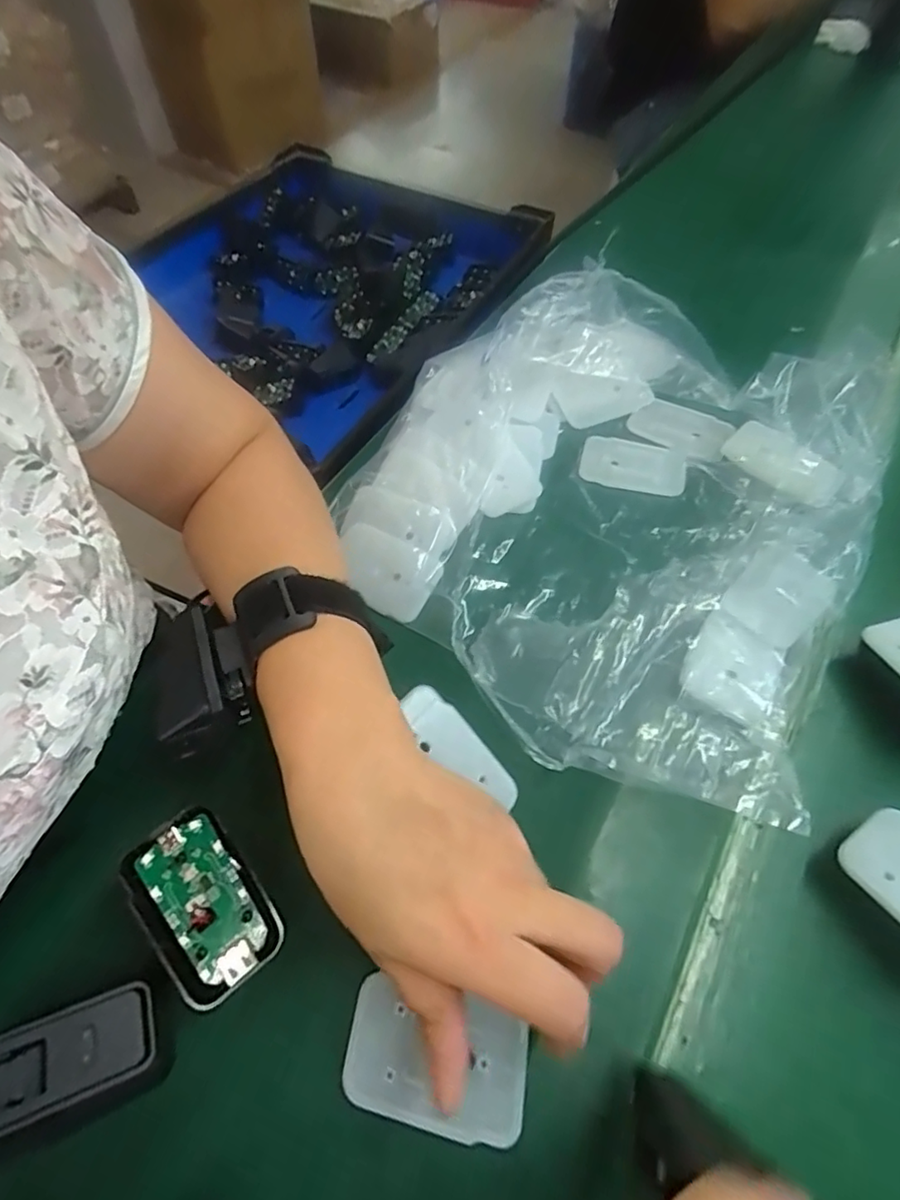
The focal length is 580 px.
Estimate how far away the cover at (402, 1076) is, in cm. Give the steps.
Endpoints: (348, 1039), (525, 1088)
True span: about 7.3 cm
Apparent span = sqrt((525 - 348)^2 + (1088 - 1039)^2) = 184 px
Depth = focal length * true span / apparent span = 580 * 7.3 / 184 = 23.0 cm
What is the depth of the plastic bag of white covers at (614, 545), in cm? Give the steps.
Endpoints: (360, 470), (850, 599)
True span: about 29.8 cm
Apparent span = sqrt((850 - 360)^2 + (599 - 470)^2) = 507 px
Depth = focal length * true span / apparent span = 580 * 29.8 / 507 = 34.1 cm
